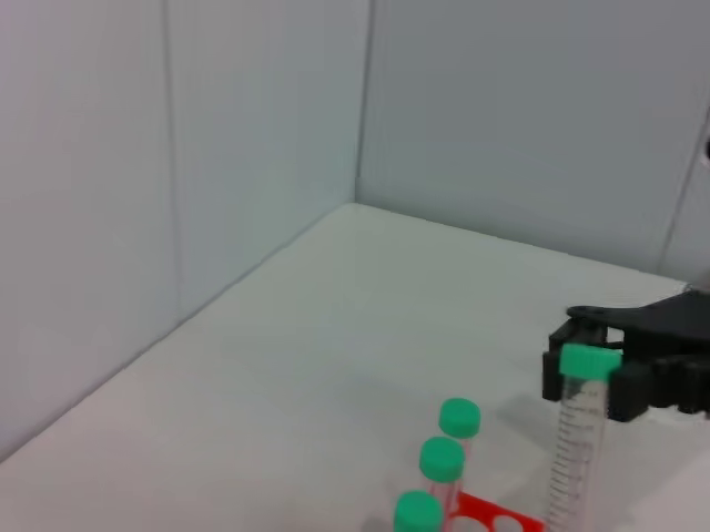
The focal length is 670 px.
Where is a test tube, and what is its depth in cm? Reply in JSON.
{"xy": [459, 416], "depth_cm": 35.1}
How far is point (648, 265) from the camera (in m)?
0.80
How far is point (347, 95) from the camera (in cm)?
79.2
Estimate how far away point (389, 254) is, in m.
0.77
